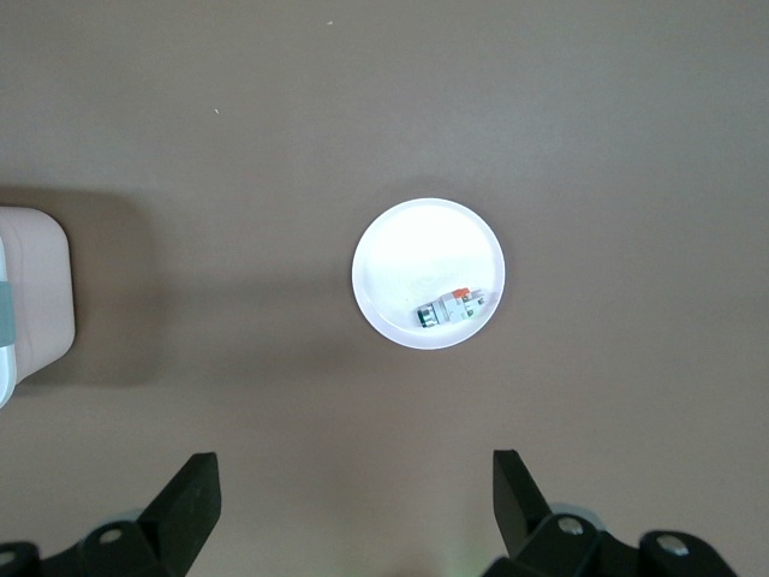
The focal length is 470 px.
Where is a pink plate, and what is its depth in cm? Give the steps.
Location: (415, 253)
Edges: (351, 274), (505, 274)
Span in the image = 505 - 351 = 154 px
Real span ≈ 18.7 cm
Depth = focal length × real span / span in the image = 470 × 18.7 / 154 = 57.1 cm
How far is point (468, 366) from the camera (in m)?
0.598
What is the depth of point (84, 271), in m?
0.593
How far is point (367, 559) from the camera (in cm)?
65.3
